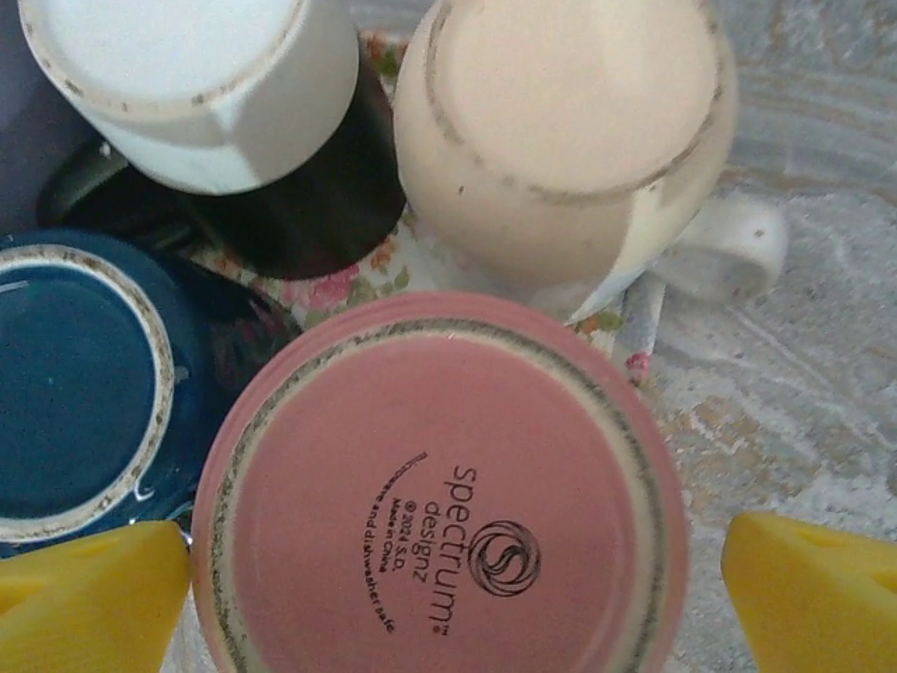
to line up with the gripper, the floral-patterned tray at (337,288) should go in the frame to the right.
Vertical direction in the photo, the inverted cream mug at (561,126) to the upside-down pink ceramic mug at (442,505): down.
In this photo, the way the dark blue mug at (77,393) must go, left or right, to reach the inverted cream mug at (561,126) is right.
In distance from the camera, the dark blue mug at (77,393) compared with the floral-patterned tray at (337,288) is closer.
